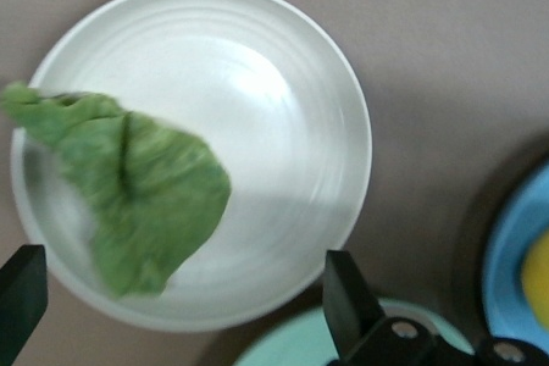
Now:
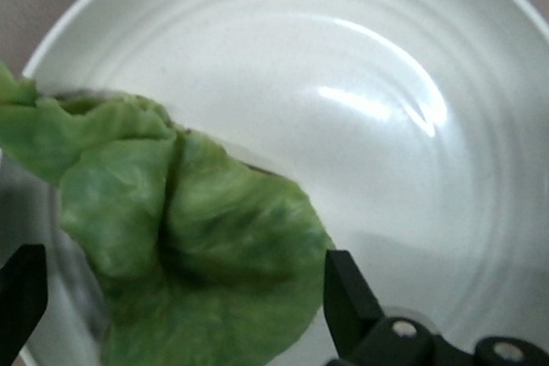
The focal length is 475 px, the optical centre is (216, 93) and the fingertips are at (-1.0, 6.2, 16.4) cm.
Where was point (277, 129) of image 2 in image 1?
[186, 105]
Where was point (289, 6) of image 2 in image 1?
[186, 31]
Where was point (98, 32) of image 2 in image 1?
[72, 57]
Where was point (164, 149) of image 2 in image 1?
[117, 123]
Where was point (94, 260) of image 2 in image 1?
[83, 192]
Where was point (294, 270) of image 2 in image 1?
[204, 189]
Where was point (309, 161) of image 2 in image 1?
[207, 123]
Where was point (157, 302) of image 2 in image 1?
[122, 214]
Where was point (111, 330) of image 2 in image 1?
[96, 231]
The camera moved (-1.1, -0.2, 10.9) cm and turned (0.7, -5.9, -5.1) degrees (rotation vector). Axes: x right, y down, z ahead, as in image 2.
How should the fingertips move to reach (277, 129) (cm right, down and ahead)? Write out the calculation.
Same point in image 1: (186, 105)
Lens distortion: small
With the camera's turn undone = (186, 105) rotated by (-0.7, 5.9, 5.1) degrees = (234, 110)
Shift in x = 234 − 277 = -43 px
Pixels from centre = 234 − 216 = 18 px
Depth = (focal length × move right − pixels from centre × move ahead) ÷ shift = (475 × (-1.1) − 18 × 10.9) ÷ (-43) = (-522.5 − 196.2) ÷ (-43) = -718.7 ÷ (-43) = 16.7 cm
Right of the camera = (x − centre x) × depth ÷ focal length = (277 − 216) × 16.7 ÷ 475 = 2.1 cm
Down from the camera = (y − centre y) × depth ÷ focal length = (129 − 93) × 16.7 ÷ 475 = 1.3 cm
From the fingertips = (right, down, depth) − fingertips = (2.1, 1.3, 16.7) − (-1.0, 6.2, 16.4) = (3.1, -4.9, 0.3) cm
Between the fingers? no
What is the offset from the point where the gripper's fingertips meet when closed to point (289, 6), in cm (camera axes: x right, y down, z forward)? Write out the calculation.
Same point in image 1: (186, 31)
Lens distortion: small
With the camera's turn undone = (186, 31) rotated by (-0.7, 5.9, 5.1) degrees = (240, 37)
Shift in x = 240 − 289 = -49 px
Pixels from centre = 240 − 216 = 24 px
Depth = (focal length × move right − pixels from centre × move ahead) ÷ shift = (475 × (-1.1) − 24 × 10.9) ÷ (-49) = (-522.5 − 261.6) ÷ (-49) = -784.1 ÷ (-49) = 16.0 cm
Right of the camera = (x − centre x) × depth ÷ focal length = (289 − 216) × 16.0 ÷ 475 = 2.5 cm
Down from the camera = (y − centre y) × depth ÷ focal length = (6 − 93) × 16.0 ÷ 475 = -2.9 cm
From the fingertips = (right, down, depth) − fingertips = (2.5, -2.9, 16.0) − (-1.0, 6.2, 16.4) = (3.5, -9.1, -0.4) cm
Between the fingers? no
